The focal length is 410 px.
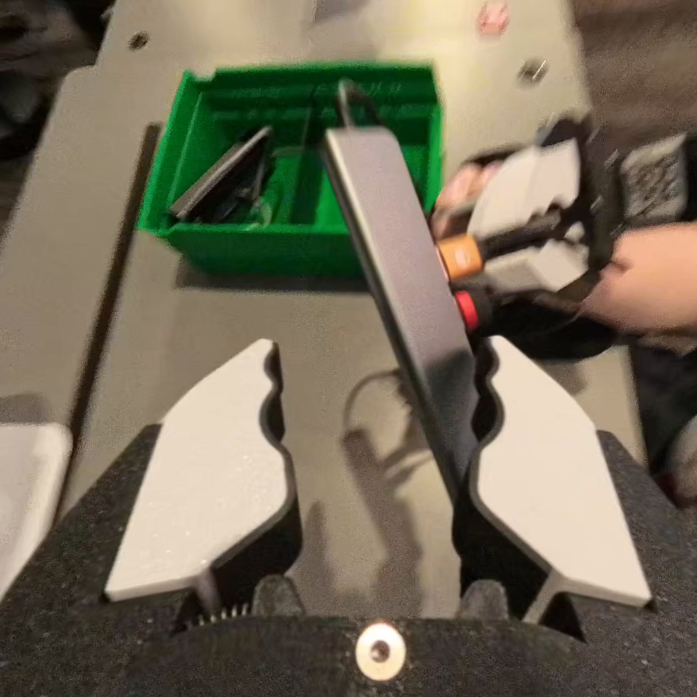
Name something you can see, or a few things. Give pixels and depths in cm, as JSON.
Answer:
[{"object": "green bin", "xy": [300, 177], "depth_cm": 45.1}, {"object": "orange plug", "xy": [461, 256], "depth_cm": 14.8}, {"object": "red plug", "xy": [466, 305], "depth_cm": 14.7}, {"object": "dark grey hub", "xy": [404, 282], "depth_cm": 13.3}]

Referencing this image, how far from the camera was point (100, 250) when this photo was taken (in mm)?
558

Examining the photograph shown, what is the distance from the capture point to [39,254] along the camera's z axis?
57.1 cm

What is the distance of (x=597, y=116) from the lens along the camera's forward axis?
1.344 meters

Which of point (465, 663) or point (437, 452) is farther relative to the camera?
point (437, 452)

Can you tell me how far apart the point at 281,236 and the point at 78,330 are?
0.289 m

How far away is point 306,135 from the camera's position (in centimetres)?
47.0

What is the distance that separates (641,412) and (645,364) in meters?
0.067

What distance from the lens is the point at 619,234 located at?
239 mm

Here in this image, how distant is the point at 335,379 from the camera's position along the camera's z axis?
44.3 centimetres

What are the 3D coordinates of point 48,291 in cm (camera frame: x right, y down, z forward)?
(-36.5, -6.8, 54.7)

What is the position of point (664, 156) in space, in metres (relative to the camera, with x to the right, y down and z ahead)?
(0.175, -0.105, 0.212)

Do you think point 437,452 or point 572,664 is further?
point 437,452

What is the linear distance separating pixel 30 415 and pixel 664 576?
0.587 metres

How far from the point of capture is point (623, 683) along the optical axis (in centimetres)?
4.2

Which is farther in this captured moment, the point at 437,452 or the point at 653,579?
the point at 437,452

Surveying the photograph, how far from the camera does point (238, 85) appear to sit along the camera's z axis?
500 mm

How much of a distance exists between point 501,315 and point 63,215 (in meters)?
0.580
